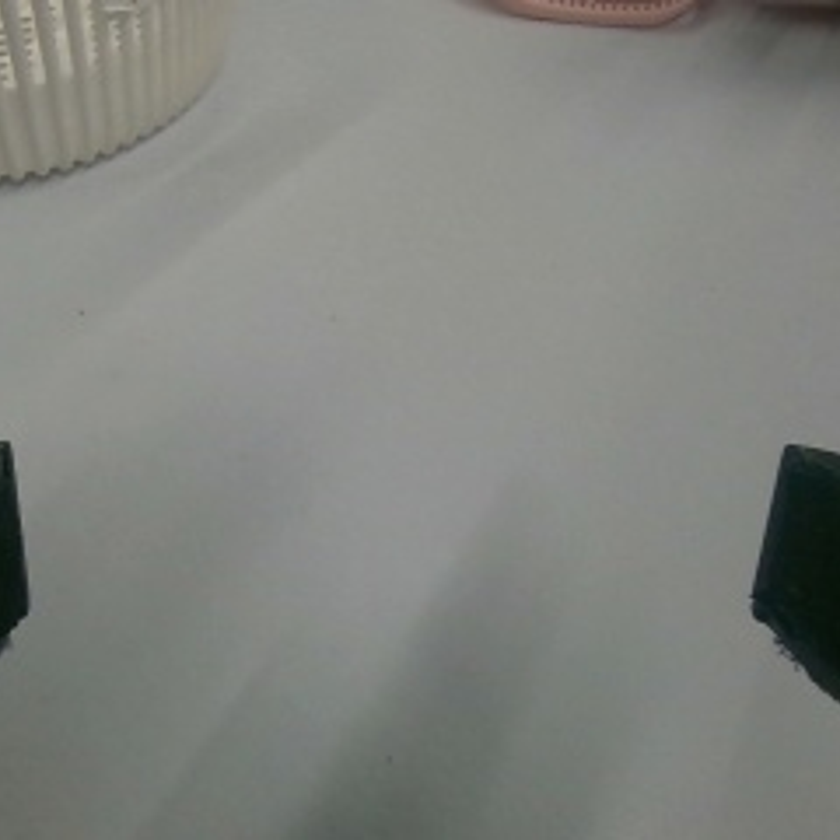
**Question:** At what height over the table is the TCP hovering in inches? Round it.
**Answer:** 2in

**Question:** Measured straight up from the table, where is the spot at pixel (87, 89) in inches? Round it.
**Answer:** 1in

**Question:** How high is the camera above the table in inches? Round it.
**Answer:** 6in

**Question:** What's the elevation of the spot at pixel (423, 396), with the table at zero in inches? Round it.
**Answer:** 0in

